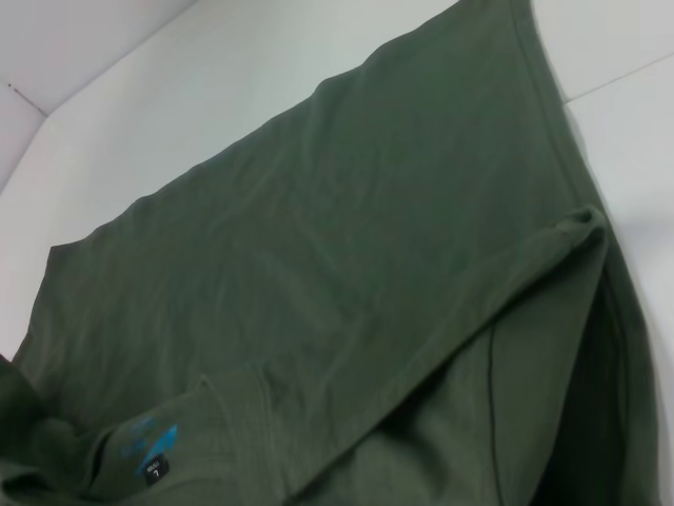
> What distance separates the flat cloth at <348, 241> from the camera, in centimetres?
39.4
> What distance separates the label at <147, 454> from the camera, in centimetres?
38.7
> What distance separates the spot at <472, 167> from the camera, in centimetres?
36.5
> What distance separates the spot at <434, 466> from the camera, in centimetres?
26.2
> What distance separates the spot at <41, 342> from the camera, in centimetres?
57.7
